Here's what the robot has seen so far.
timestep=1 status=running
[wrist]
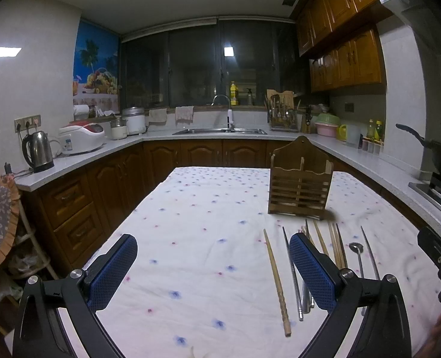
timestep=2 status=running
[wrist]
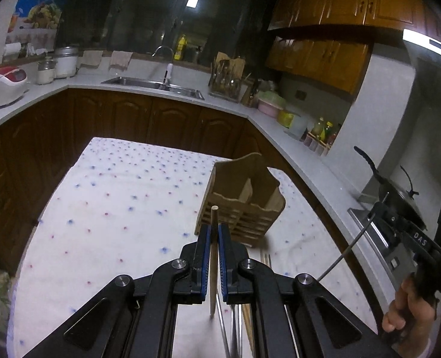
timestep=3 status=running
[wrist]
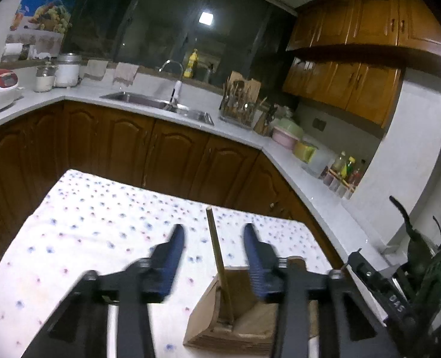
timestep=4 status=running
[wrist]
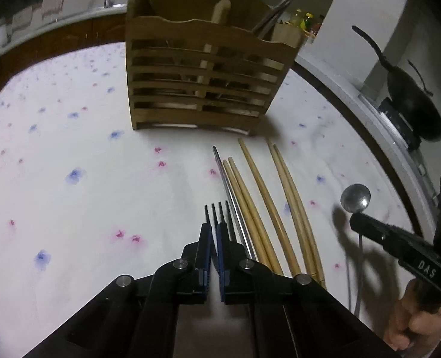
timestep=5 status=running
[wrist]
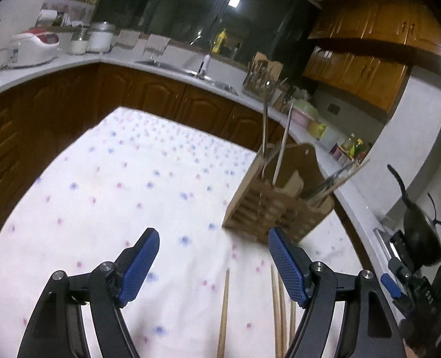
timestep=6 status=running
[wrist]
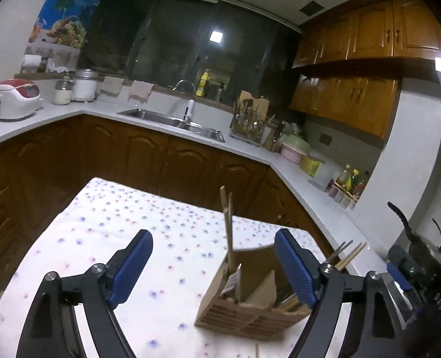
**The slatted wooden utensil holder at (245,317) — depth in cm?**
20 cm.

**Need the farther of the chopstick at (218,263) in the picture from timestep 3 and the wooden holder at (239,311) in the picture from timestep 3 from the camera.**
The wooden holder.

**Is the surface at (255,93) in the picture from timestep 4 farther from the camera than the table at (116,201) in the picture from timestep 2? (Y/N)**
N.

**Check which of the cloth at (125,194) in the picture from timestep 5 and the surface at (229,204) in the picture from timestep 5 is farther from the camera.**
The surface at (229,204) in the picture from timestep 5.

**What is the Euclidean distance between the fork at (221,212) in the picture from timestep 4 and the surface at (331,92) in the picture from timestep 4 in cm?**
48 cm.

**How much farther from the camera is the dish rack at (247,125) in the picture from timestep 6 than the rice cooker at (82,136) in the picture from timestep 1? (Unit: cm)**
59 cm.

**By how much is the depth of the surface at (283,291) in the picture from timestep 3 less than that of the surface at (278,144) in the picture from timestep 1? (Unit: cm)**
135 cm.

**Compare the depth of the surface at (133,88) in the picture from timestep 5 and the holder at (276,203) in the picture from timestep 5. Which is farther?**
The surface at (133,88) in the picture from timestep 5.

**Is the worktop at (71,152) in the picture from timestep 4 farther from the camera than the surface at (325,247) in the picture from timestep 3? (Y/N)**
N.

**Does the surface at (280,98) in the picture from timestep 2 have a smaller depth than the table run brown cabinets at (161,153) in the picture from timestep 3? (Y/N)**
N.

